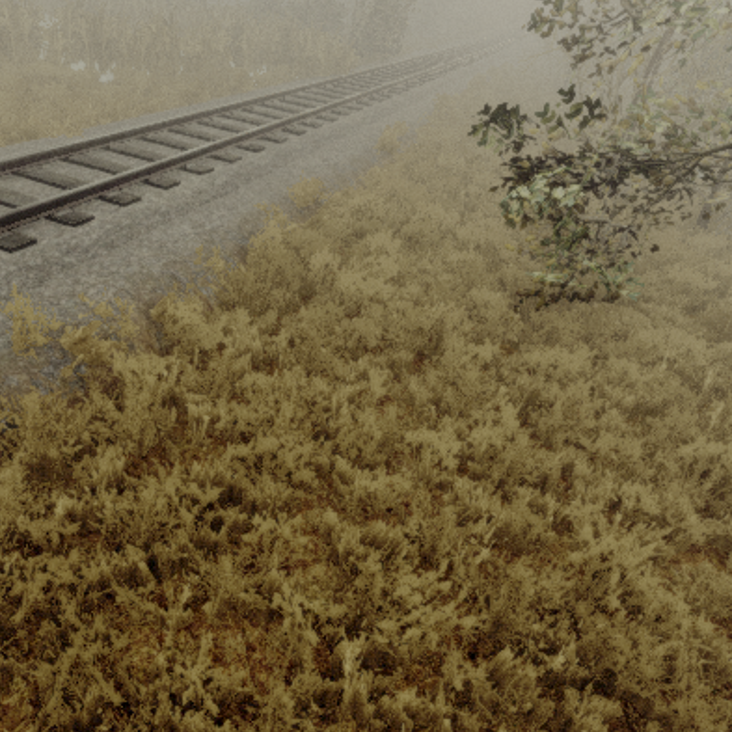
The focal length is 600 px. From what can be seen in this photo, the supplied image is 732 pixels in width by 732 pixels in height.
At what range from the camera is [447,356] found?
6866 mm

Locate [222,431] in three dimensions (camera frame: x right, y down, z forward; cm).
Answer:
(-140, 63, 558)

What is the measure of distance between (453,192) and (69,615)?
1084 centimetres

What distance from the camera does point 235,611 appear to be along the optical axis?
4104 millimetres

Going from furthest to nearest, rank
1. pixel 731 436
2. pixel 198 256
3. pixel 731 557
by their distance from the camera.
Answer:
pixel 198 256 → pixel 731 436 → pixel 731 557

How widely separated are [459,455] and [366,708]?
109 inches

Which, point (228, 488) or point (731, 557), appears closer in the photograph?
point (228, 488)

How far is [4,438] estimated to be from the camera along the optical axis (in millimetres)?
4706

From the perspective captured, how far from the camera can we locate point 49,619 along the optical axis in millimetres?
3565

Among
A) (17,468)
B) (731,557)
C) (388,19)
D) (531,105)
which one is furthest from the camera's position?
(388,19)

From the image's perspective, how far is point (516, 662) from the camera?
3.87m

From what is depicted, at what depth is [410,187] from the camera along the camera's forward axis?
11.8 metres

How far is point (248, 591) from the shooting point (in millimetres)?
4199

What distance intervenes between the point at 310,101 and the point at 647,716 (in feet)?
54.1

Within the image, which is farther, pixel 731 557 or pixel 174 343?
pixel 174 343

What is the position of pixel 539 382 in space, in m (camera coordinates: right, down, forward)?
(1.84, 0.19, 6.76)

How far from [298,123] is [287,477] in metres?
11.6

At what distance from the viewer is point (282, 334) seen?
680 cm

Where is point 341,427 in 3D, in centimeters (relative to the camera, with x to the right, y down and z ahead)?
(-26, 60, 572)

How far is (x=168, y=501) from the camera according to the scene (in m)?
4.19

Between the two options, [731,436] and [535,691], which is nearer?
[535,691]

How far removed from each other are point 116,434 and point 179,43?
17938mm

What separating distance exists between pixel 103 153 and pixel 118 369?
6.44 metres
